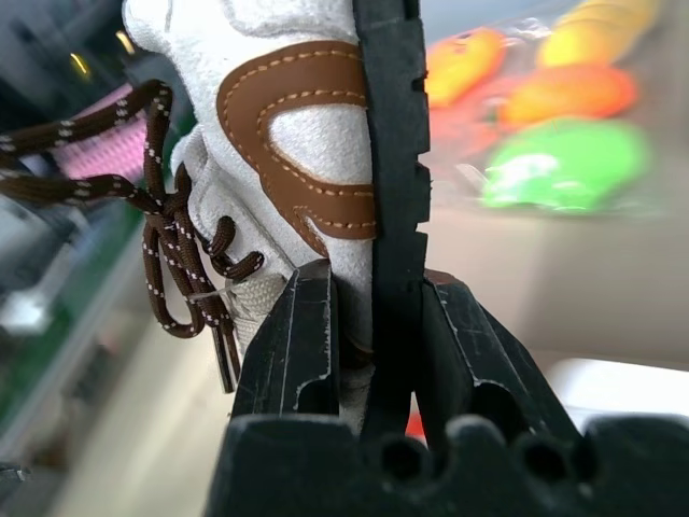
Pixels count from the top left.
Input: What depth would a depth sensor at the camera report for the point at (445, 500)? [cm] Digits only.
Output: 4.8
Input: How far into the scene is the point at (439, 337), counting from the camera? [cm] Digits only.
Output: 7.4
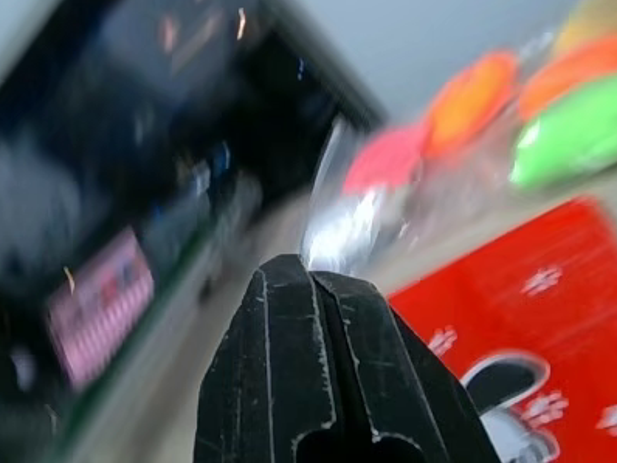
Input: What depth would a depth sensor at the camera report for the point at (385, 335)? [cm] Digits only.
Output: 7.3
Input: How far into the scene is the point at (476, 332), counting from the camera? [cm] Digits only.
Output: 20.8
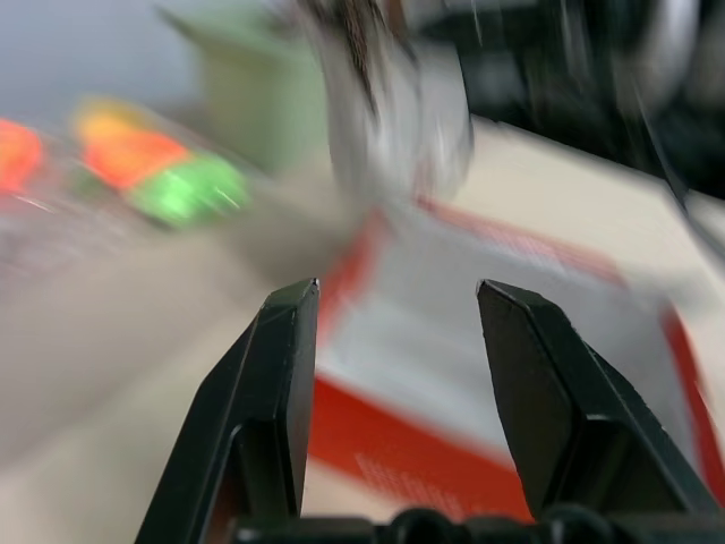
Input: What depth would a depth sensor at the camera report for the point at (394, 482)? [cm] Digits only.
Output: 22.7
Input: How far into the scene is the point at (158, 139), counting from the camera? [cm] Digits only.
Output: 43.5
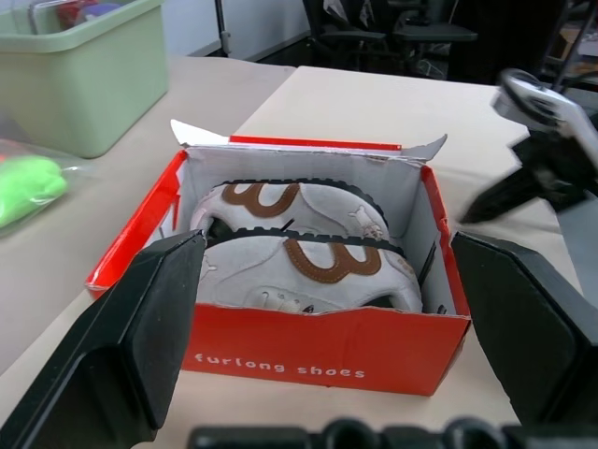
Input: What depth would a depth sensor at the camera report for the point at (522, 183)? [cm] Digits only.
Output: 30.1
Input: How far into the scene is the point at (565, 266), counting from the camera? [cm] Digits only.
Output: 30.2
